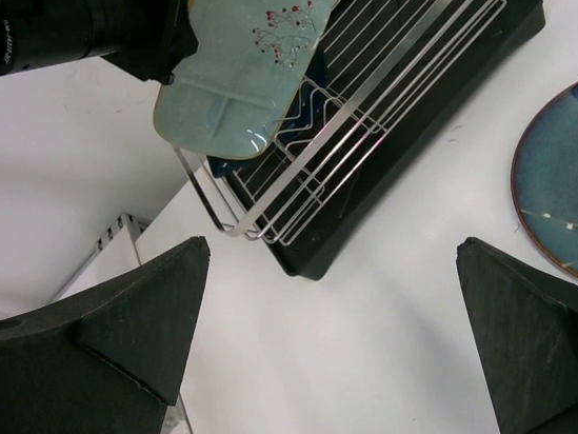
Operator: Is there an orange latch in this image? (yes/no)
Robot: no
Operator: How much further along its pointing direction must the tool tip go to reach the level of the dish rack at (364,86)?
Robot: 24 cm
